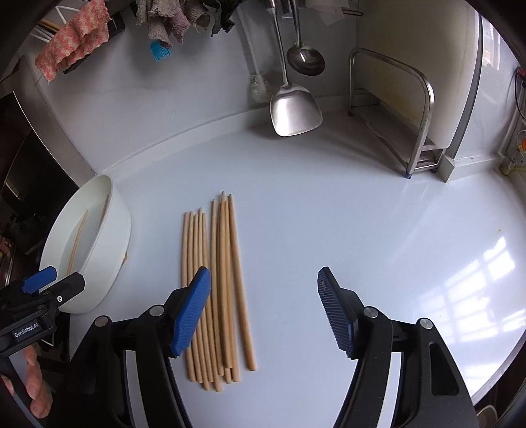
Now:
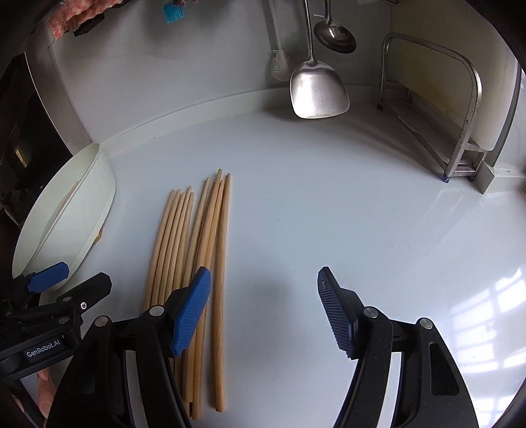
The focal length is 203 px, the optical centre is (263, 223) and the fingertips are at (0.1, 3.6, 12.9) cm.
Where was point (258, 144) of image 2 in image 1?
[249, 164]
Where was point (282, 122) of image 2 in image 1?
[267, 141]
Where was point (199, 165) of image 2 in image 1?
[201, 187]
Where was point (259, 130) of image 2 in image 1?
[248, 151]
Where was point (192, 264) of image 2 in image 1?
[216, 276]
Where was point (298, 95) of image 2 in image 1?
[277, 117]
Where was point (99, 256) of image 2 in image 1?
[128, 275]
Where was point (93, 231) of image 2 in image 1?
[120, 254]
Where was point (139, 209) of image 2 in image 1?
[158, 232]
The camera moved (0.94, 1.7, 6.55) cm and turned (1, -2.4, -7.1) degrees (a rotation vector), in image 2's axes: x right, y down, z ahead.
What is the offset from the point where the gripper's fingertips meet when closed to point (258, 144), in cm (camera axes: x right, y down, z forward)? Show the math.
Match in image 1: (249, 164)
Lens distortion: too large to triangulate
Depth ≈ 26.6 cm
Right of the camera ≈ -0.7 cm
Down from the camera ≈ -10.9 cm
From the fingertips = (right, down, depth) - fingertips = (-0.7, -10.9, 26.6) - (0.1, 3.6, 12.9) = (-0.8, -14.5, 13.7) cm
If I closed now, would that point be between the fingertips? no
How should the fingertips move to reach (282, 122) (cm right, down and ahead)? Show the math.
Match in image 1: (267, 141)
Lens distortion: too large to triangulate
Depth ≈ 29.5 cm
Right of the camera ≈ 3.0 cm
Down from the camera ≈ -16.0 cm
From the fingertips = (right, down, depth) - fingertips = (3.0, -16.0, 29.5) - (0.1, 3.6, 12.9) = (2.9, -19.6, 16.6) cm
If I closed now, would that point be between the fingertips? no
